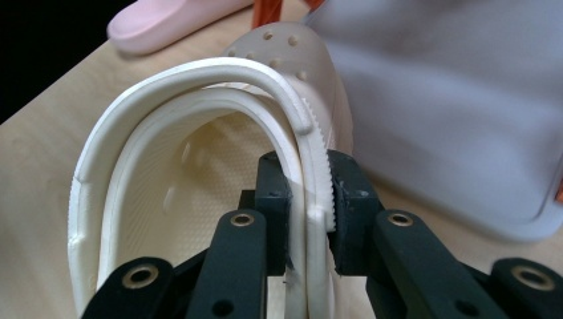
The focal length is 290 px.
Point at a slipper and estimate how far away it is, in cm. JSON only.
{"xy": [178, 142], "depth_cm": 13.8}
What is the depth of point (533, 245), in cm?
16.0
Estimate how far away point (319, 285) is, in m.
0.081
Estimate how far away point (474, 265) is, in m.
0.162
